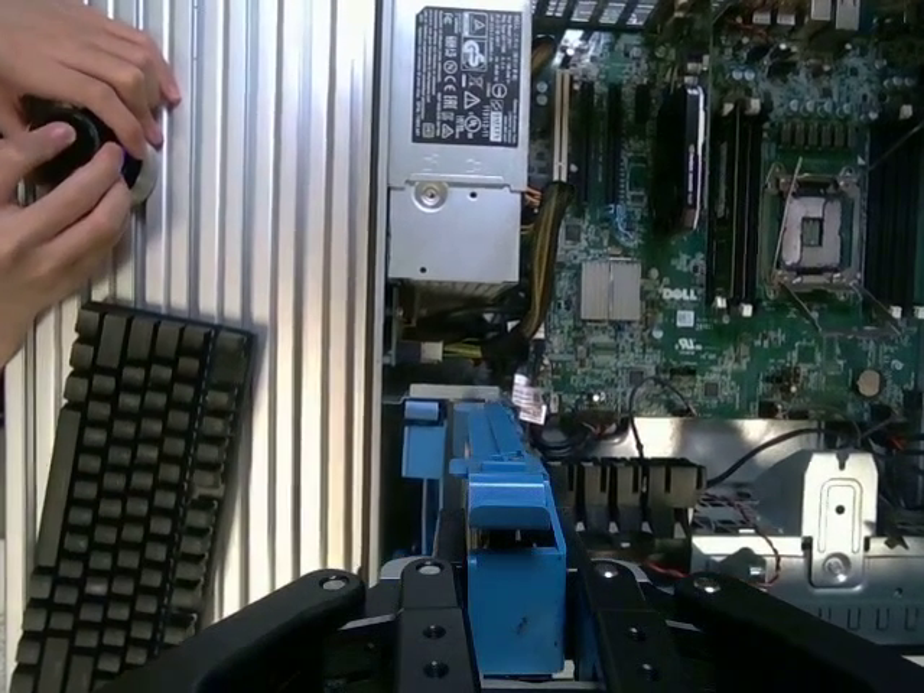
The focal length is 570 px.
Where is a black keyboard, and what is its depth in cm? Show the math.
Pixel: (149, 422)
Endpoints: (46, 495), (217, 529)
Size in the image = sqrt((217 - 46)^2 + (529 - 495)^2) = 174 px
Actual size: about 12.0 cm
Depth = focal length * actual size / size in the image = 570 * 12.0 / 174 = 39.3 cm
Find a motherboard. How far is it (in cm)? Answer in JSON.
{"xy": [732, 140], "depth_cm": 41.4}
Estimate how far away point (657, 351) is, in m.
0.427
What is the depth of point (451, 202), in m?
0.272
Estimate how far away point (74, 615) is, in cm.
40.3
